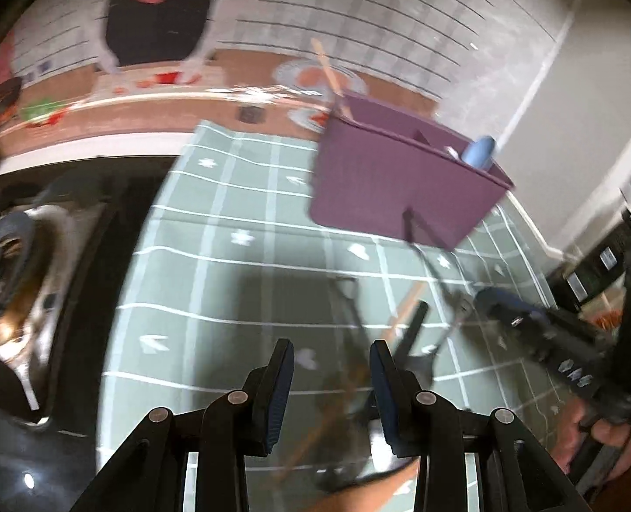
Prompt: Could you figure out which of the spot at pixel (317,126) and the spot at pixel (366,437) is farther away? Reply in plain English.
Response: It would be the spot at pixel (317,126).

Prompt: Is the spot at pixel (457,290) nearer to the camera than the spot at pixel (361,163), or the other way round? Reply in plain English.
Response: I'd say the spot at pixel (361,163).

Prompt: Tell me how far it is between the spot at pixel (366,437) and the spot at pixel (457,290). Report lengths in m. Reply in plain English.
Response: Around 0.170 m.

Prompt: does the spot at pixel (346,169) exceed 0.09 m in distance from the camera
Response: Yes.

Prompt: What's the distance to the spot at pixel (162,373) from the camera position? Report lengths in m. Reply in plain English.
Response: It's 0.127 m away.

